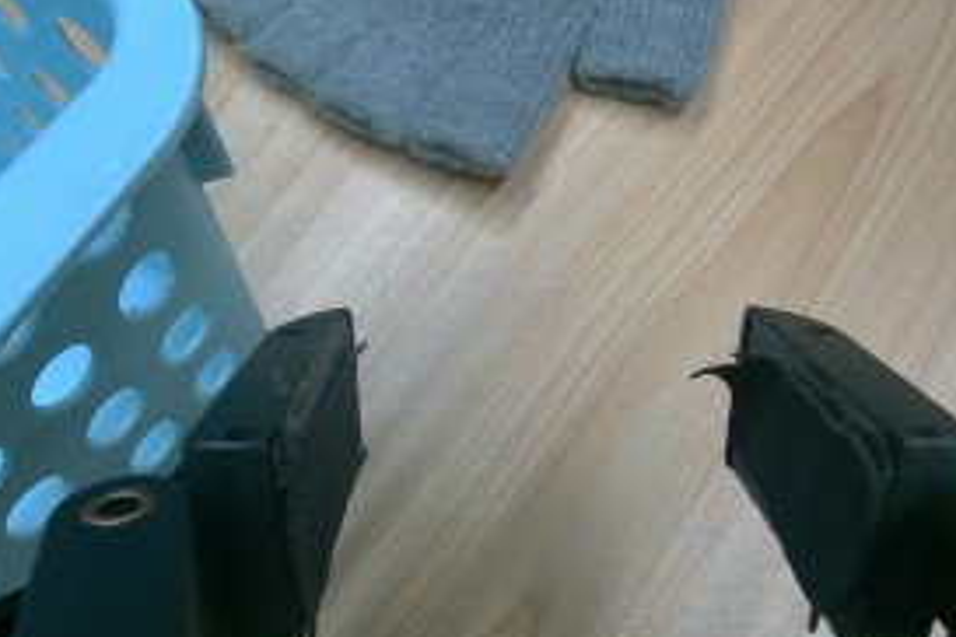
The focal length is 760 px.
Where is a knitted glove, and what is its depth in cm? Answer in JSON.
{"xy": [428, 50], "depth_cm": 17.1}
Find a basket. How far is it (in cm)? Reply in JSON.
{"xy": [8, 327], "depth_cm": 6.5}
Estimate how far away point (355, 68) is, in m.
0.17
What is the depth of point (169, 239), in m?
0.10
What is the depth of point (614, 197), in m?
0.17
